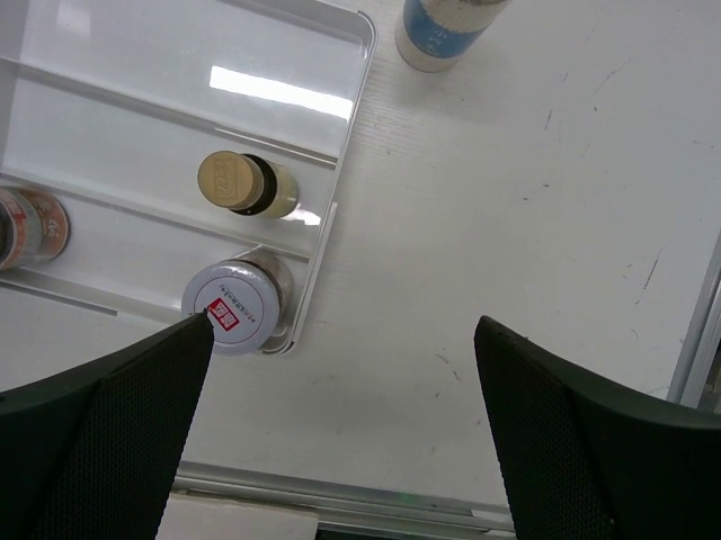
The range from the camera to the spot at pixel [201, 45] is 34.7 cm.
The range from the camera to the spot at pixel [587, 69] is 37.1 cm.
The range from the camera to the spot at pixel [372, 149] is 37.2 cm.
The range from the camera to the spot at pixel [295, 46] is 35.2 cm.
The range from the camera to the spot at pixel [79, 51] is 34.2 cm.
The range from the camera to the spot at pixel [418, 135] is 37.2 cm.
